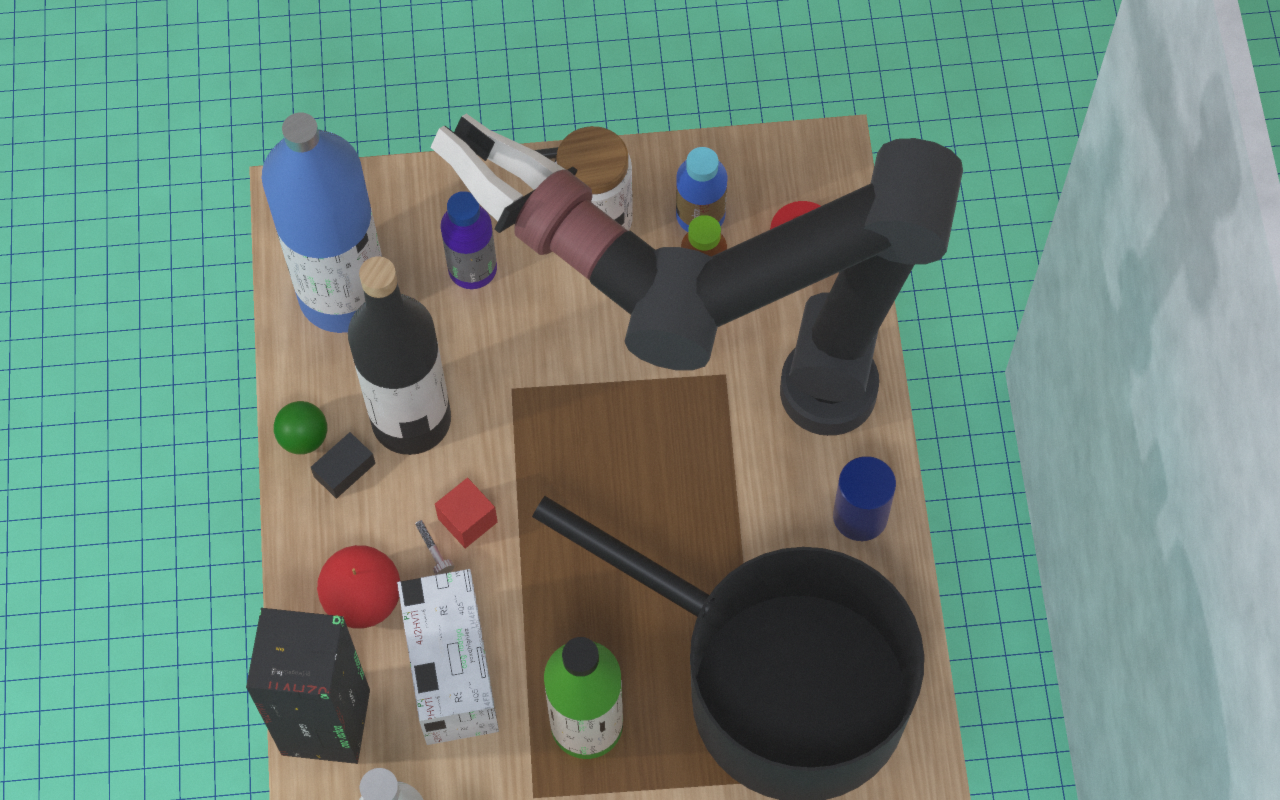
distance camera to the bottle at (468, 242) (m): 2.25
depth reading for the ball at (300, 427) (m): 2.23
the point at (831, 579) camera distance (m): 2.15
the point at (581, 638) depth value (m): 1.98
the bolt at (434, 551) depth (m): 2.21
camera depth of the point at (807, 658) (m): 2.18
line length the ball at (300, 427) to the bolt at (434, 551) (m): 0.17
